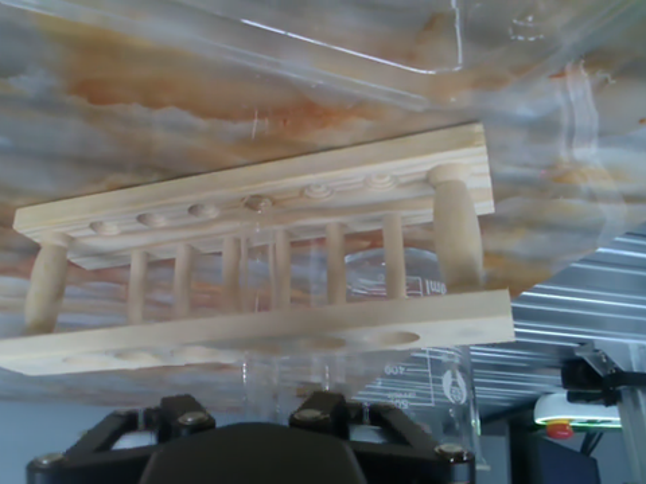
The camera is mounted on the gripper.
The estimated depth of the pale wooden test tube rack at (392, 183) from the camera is 266 mm.
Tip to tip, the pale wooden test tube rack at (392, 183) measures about 217 mm.
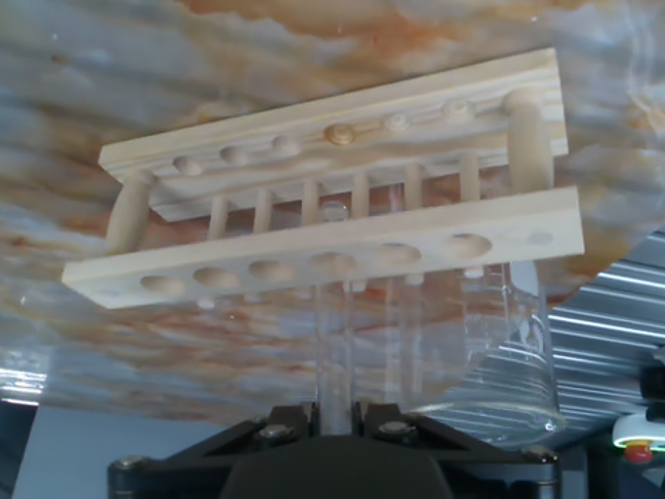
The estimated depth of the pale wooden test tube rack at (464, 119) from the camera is 290 mm.
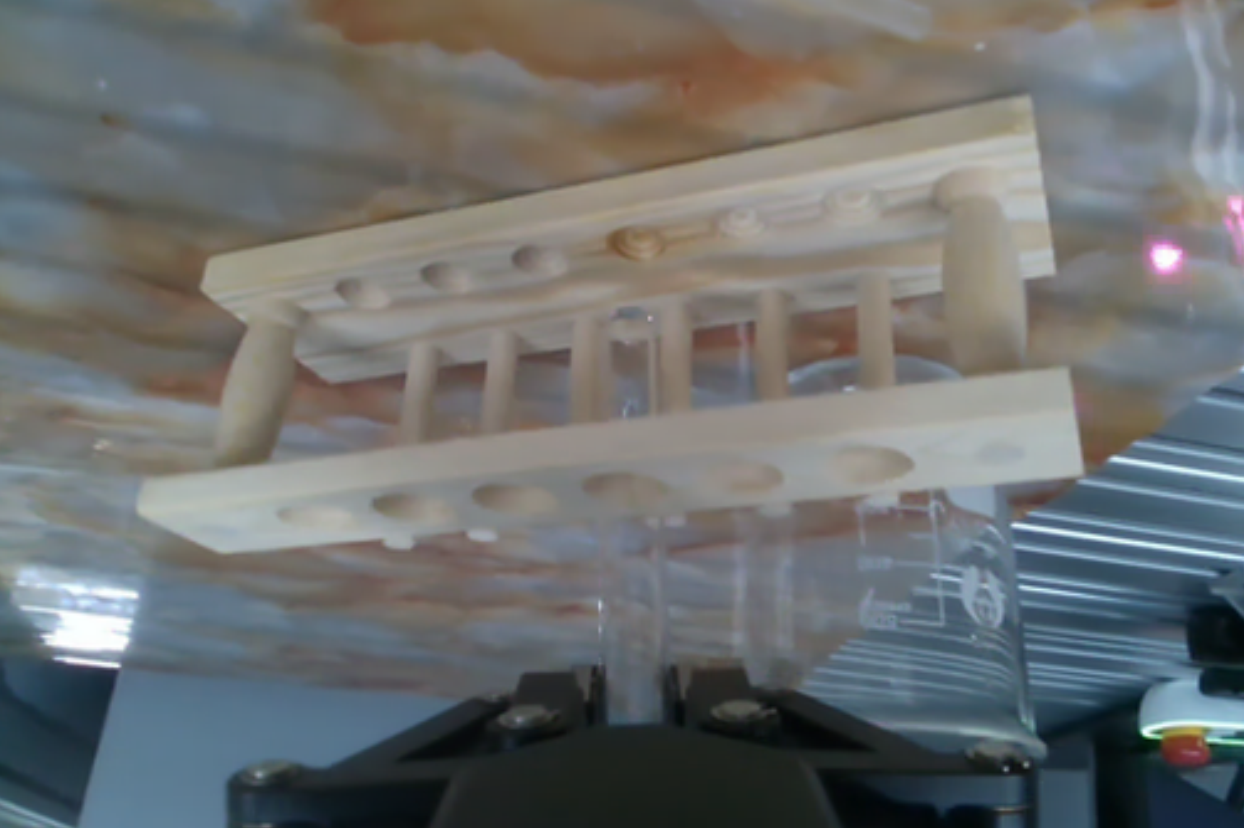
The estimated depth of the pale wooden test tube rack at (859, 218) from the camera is 283 mm.
